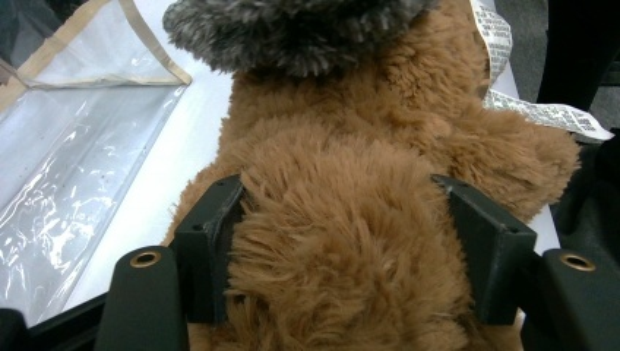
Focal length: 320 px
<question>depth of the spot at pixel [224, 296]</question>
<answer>76 mm.</answer>
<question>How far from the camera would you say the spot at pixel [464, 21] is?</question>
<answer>138 mm.</answer>
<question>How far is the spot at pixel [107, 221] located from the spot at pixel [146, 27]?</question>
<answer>155 mm.</answer>
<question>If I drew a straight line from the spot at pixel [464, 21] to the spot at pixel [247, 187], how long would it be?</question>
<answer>121 mm.</answer>
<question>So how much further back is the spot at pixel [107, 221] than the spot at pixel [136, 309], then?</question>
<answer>188 mm.</answer>
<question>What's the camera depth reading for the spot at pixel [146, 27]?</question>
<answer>249 mm.</answer>
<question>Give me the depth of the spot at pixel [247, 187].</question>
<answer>92 mm.</answer>
